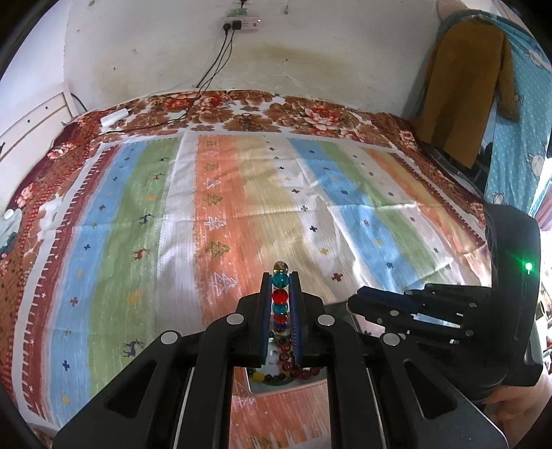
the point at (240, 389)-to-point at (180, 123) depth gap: 49.5 cm
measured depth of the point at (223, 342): 6.2 cm
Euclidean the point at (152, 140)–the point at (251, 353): 76.5 cm
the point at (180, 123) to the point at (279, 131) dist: 39.6 cm
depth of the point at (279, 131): 77.4 cm
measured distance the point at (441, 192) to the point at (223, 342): 101.5 cm
